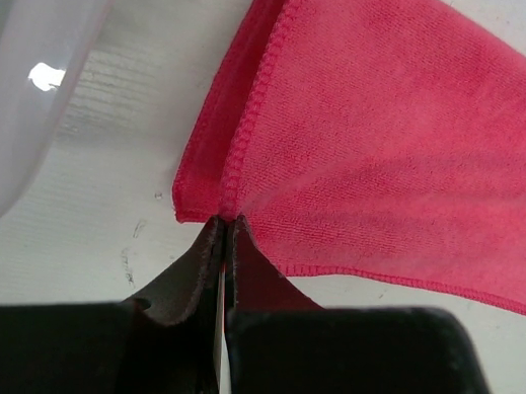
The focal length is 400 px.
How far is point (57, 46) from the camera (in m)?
0.163
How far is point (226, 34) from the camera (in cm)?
17.2
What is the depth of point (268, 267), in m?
0.093
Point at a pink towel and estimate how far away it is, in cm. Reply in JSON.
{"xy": [388, 146], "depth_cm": 19.5}
